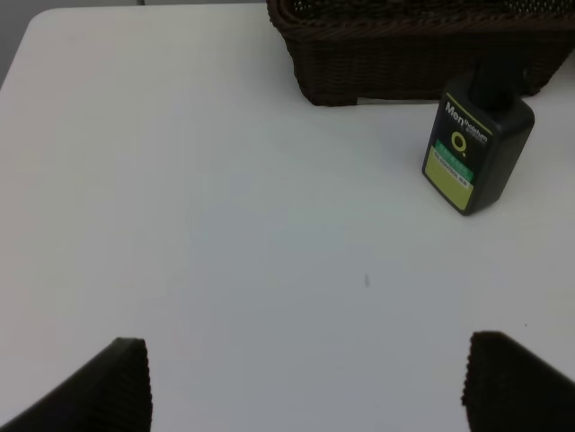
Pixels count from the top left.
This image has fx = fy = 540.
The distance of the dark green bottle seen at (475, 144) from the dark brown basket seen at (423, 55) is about 4.9 inches.
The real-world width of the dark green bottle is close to 2.6 inches.
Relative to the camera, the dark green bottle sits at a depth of 15.0 inches.
